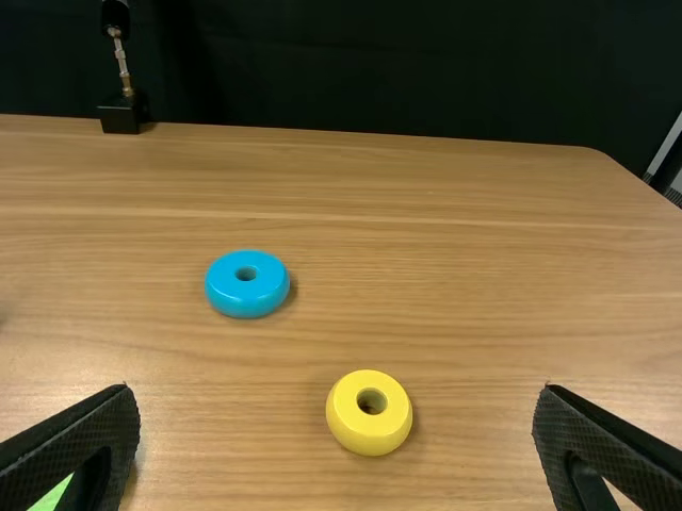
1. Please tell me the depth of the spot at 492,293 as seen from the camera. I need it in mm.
346 mm
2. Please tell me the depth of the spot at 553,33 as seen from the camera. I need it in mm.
619 mm
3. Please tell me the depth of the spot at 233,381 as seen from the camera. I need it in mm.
259 mm
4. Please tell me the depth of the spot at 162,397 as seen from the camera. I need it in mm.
246 mm
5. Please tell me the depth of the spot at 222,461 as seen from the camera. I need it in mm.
219 mm
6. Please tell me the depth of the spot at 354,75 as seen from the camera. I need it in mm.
656 mm
